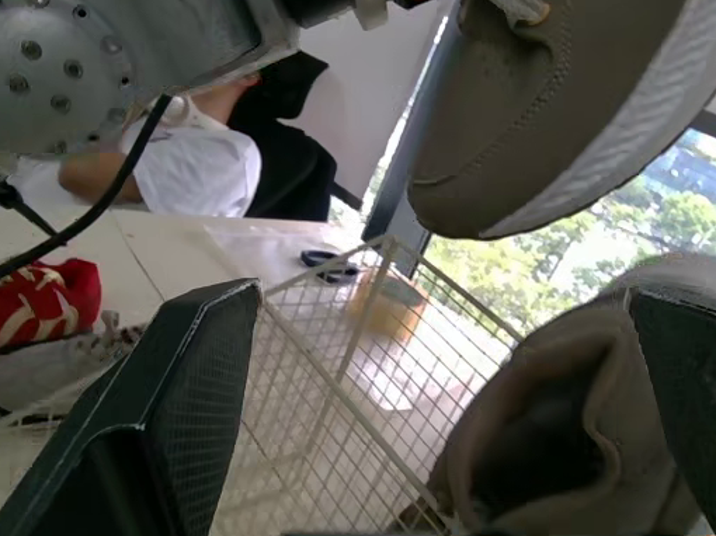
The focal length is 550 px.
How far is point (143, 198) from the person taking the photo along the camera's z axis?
2.850 ft

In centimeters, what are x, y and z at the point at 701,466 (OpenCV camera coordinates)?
(5.0, 2.9, 7.5)

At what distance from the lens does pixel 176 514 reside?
2.60 inches

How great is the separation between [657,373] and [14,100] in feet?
0.65

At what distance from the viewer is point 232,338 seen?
0.09 meters

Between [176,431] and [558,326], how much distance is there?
12.6 cm

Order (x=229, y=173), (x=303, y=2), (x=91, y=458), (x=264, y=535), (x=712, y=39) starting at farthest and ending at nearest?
1. (x=229, y=173)
2. (x=264, y=535)
3. (x=303, y=2)
4. (x=712, y=39)
5. (x=91, y=458)

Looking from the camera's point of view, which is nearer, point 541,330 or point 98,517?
point 98,517

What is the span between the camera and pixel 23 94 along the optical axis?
0.18 meters

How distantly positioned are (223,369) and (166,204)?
85.0cm

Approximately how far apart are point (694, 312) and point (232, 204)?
88.8 centimetres

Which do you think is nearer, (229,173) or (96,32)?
(96,32)

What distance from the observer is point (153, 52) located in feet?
0.62

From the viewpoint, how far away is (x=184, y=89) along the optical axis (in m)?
0.20

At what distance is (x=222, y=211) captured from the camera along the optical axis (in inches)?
36.18

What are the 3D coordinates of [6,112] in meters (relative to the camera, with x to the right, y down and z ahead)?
(-0.113, -0.050, 0.184)

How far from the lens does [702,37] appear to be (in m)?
0.13

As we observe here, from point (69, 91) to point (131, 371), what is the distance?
0.15 m

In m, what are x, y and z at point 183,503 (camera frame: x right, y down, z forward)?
(-0.021, 0.029, 0.067)

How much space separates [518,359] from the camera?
167mm

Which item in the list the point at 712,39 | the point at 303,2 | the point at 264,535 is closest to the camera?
the point at 712,39

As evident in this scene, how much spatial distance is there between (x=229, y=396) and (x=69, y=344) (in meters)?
0.41

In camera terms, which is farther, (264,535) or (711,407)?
(264,535)
